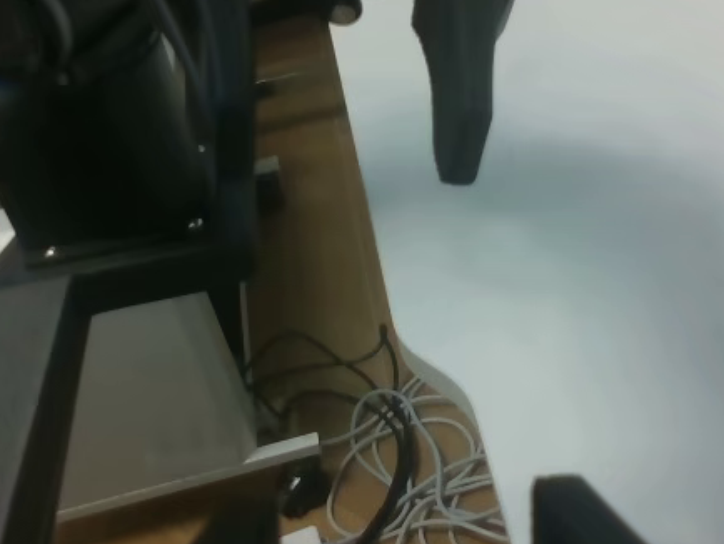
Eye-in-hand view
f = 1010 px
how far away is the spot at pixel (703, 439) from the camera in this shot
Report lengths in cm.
It's 38.6 centimeters away.

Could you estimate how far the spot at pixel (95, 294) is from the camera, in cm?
It's about 48.8 centimeters away.

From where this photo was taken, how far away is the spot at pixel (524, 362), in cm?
43.9 centimeters or so.

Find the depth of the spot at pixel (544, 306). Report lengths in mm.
The spot at pixel (544, 306) sits about 463 millimeters away.

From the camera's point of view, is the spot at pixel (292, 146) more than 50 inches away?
Yes

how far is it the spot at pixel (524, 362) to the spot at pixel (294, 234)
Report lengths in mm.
They're about 1686 millimeters apart.

